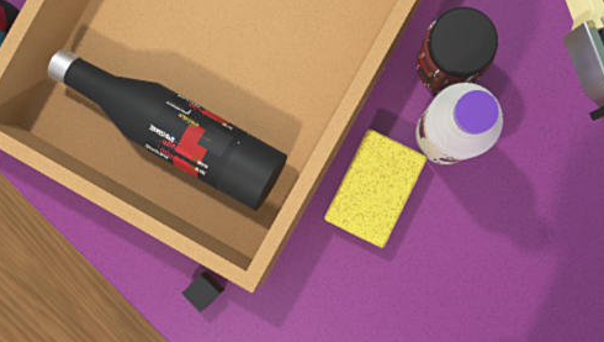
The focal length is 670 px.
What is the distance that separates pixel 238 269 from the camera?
0.585 metres

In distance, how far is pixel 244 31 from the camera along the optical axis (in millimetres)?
665

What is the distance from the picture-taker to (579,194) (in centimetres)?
63.2

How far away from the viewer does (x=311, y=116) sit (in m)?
0.656

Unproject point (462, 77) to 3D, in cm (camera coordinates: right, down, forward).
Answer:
(13.4, -7.8, 55.2)

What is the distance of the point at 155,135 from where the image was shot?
2.003ft

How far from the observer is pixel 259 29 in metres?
0.664

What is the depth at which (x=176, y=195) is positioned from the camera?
2.184 ft

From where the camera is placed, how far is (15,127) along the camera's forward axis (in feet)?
2.176

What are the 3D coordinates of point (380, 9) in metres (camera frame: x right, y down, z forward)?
(0.077, -0.157, 0.653)

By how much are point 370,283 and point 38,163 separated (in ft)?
1.053
